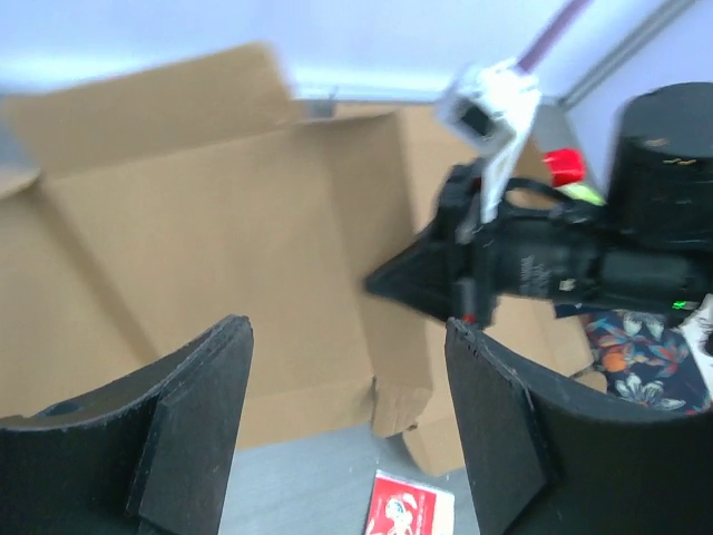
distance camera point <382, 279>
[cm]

32.4 cm

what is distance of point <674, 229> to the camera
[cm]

20.1 cm

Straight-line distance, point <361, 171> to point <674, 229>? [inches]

6.9 in

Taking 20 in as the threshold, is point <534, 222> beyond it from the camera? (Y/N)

N

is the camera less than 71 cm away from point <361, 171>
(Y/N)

Y

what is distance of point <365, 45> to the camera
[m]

0.662 m

